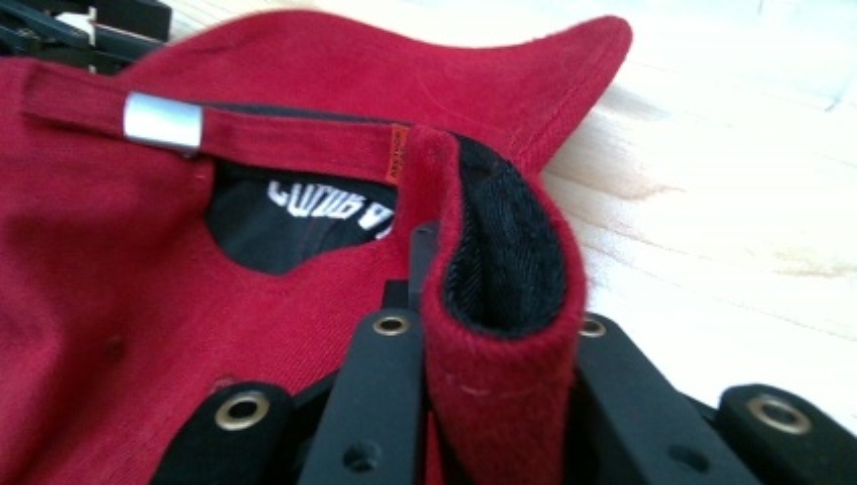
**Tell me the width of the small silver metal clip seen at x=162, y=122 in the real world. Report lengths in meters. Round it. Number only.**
0.02

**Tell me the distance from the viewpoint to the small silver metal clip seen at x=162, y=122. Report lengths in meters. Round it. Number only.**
0.16

